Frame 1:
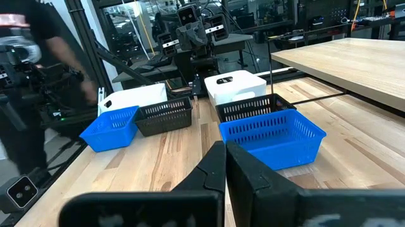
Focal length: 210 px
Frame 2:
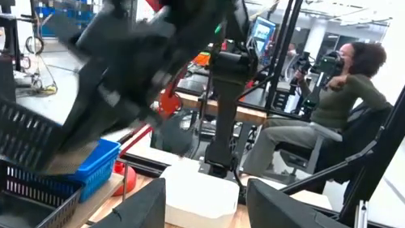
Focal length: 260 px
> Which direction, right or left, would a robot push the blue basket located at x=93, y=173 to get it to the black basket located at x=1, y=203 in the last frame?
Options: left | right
left
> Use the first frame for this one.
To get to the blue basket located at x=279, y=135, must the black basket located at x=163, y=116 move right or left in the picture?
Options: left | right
right
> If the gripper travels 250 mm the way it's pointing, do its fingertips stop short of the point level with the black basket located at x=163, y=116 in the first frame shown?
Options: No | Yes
Yes
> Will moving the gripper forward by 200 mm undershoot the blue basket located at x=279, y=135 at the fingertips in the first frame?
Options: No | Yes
Yes
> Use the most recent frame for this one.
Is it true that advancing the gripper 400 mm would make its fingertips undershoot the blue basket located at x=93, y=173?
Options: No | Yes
No
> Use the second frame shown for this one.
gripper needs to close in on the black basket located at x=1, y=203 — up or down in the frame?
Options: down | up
down
